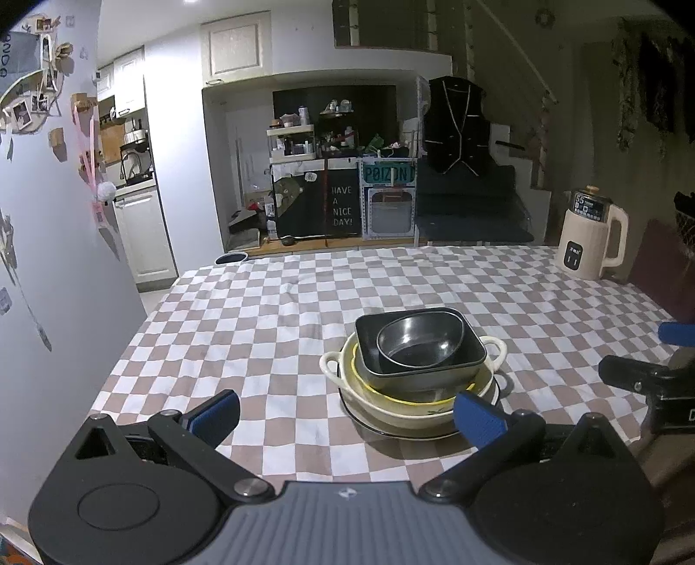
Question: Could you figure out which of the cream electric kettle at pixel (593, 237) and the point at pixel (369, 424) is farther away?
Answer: That would be the cream electric kettle.

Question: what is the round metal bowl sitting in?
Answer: it's sitting in a dark, square-ish metal pan.

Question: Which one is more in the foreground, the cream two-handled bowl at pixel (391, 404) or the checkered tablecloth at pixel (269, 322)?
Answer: The closer one is the cream two-handled bowl.

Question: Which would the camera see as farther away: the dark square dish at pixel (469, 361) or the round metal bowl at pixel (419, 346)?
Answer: Farther: the round metal bowl

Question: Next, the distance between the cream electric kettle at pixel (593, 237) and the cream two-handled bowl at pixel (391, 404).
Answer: Estimated: 27.0 in.

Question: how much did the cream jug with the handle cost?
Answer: can't tell from the photo

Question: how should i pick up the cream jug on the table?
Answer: grip it by its side handle and keep it upright in case there's liquid inside.

